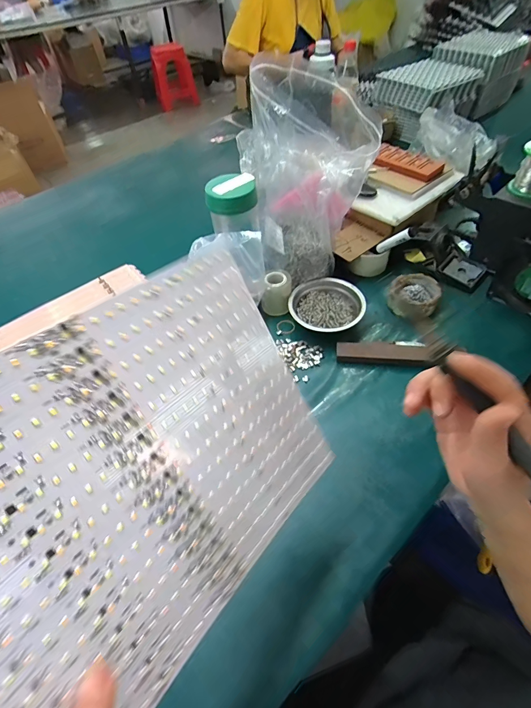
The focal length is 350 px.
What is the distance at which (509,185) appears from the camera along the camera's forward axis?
63.7 cm

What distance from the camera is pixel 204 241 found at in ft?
2.201

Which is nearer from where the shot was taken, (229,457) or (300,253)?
(229,457)

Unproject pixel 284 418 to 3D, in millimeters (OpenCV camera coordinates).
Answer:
(18, 59, 325)

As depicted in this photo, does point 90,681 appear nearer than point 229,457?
Yes

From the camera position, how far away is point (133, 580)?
0.749ft

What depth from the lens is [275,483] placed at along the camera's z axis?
315mm

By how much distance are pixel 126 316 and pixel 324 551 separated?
34.1cm

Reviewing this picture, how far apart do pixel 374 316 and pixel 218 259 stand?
0.434 meters

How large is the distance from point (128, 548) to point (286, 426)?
0.519 feet

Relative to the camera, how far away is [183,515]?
0.839ft

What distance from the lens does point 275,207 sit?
0.607 m

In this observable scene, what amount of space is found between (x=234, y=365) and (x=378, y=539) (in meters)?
0.287

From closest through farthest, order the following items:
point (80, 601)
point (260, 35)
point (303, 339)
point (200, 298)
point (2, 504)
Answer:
point (2, 504)
point (80, 601)
point (200, 298)
point (303, 339)
point (260, 35)

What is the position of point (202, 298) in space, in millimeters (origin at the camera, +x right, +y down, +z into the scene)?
(-50, -44, 278)

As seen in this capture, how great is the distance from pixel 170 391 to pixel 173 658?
183 millimetres

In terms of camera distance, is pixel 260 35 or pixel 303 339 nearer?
pixel 303 339

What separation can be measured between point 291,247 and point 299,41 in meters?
1.650

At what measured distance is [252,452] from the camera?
30.0 cm

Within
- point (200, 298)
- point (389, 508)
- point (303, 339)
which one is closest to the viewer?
point (200, 298)

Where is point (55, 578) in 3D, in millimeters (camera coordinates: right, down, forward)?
(-119, 127, 200)

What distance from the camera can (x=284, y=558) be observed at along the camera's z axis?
0.398 metres

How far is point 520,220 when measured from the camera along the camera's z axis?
1.893 feet
